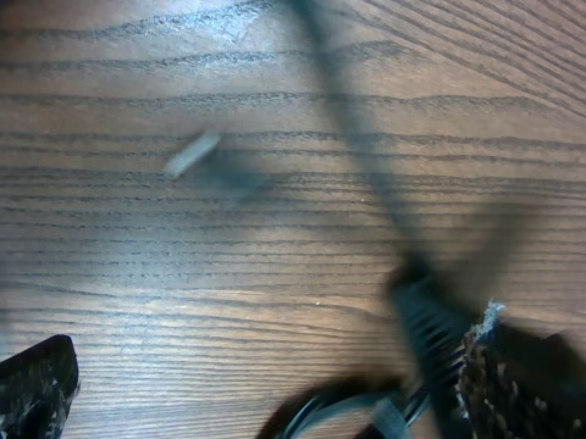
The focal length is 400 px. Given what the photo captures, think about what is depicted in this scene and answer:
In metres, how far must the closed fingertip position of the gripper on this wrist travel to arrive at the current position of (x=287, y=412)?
0.17

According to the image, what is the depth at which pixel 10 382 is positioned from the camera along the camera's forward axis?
6.9 cm

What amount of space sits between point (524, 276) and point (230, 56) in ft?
0.76

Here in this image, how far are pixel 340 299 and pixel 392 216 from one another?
0.167 feet

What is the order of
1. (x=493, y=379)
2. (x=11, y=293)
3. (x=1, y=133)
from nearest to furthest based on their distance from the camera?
(x=493, y=379)
(x=1, y=133)
(x=11, y=293)

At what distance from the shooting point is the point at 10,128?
0.12 metres

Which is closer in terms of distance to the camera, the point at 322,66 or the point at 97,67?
the point at 97,67

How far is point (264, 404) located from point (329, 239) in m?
0.11

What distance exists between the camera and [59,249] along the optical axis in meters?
0.14

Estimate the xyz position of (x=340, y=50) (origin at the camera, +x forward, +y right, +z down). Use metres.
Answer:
(0.146, 0.017, -0.062)

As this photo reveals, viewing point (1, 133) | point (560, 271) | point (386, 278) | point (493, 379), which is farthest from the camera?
point (560, 271)

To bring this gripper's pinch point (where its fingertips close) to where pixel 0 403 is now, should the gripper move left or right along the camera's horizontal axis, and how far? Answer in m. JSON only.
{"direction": "left", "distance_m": 0.046}

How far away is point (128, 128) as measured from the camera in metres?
0.13

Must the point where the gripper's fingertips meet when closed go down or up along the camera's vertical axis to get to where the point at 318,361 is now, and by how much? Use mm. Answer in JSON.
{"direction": "down", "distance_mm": 46}

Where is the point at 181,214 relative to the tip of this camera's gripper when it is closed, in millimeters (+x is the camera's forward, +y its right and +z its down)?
(57, -38, -36)

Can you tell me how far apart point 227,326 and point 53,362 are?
4.27 inches

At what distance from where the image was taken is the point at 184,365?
189 mm

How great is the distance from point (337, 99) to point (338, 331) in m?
0.13

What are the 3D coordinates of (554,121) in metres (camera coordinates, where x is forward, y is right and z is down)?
(0.204, 0.132, -0.050)

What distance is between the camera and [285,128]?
152 millimetres

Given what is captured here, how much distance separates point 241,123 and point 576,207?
0.22 m

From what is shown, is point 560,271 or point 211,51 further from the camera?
point 560,271

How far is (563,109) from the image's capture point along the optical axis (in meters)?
0.20

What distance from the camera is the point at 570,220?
25.0cm

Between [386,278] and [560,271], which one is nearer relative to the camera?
[386,278]

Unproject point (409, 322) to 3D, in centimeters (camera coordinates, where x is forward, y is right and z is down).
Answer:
(21.6, 6.2, 5.5)

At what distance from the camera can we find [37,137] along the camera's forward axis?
12.2 centimetres
